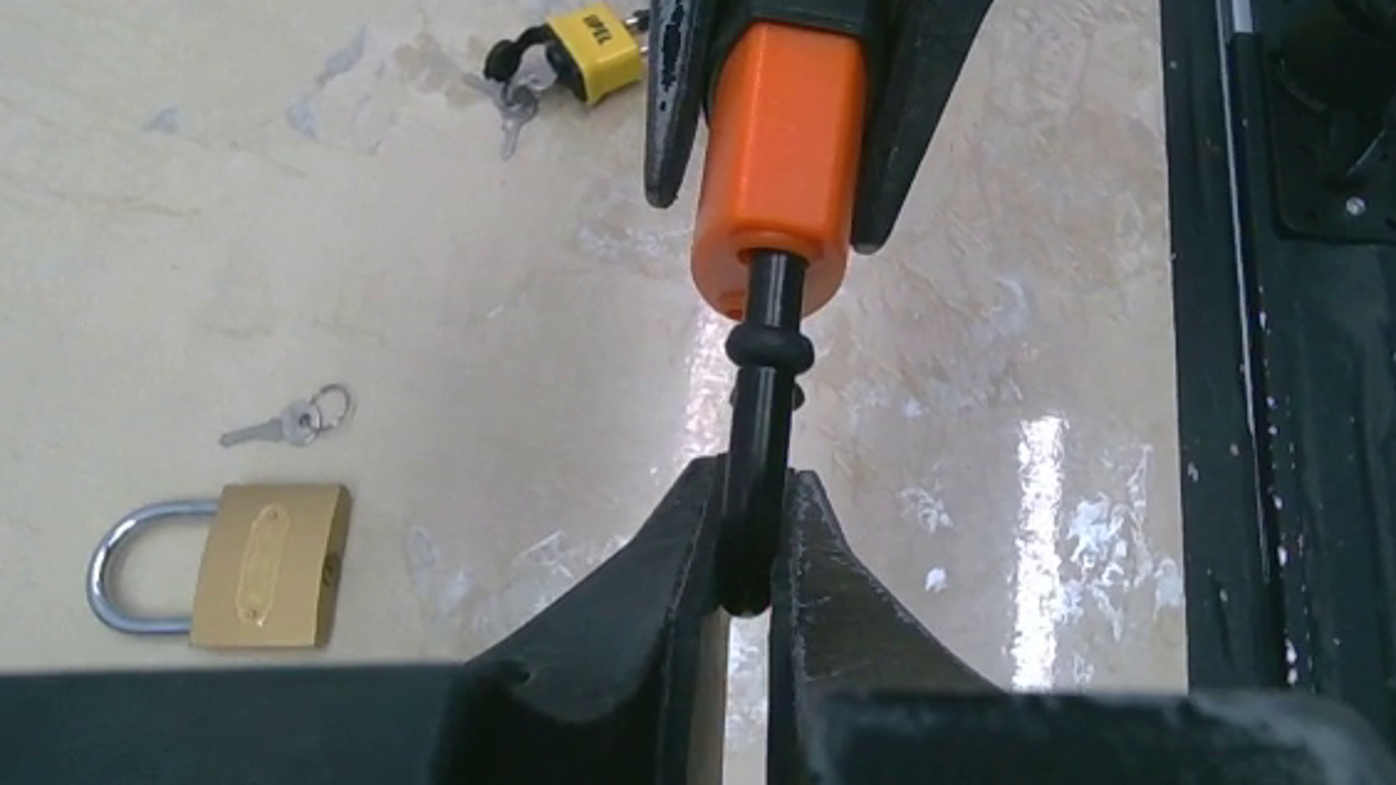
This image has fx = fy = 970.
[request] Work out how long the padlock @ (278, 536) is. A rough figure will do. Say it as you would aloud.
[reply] ten centimetres
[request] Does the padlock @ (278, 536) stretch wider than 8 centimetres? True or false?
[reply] false
